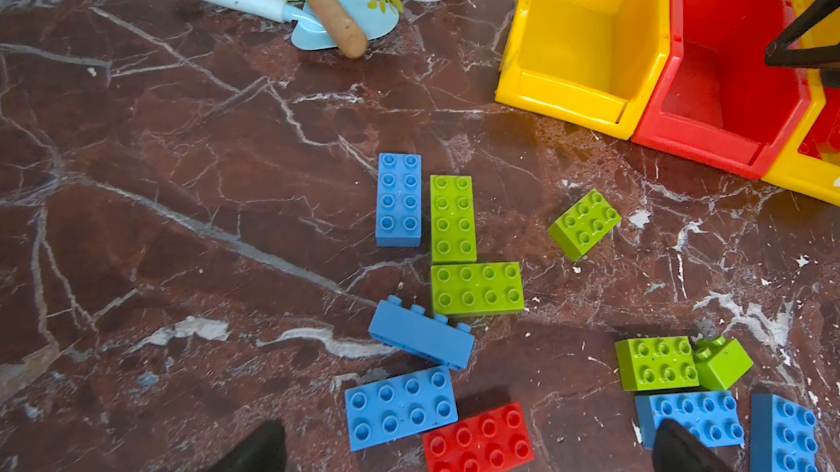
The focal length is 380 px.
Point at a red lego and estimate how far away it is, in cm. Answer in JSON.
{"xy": [476, 444], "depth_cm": 23.0}
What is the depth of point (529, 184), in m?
0.322
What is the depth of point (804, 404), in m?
0.294
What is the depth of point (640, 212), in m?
0.330
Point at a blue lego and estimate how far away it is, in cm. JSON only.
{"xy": [400, 406], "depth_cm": 23.0}
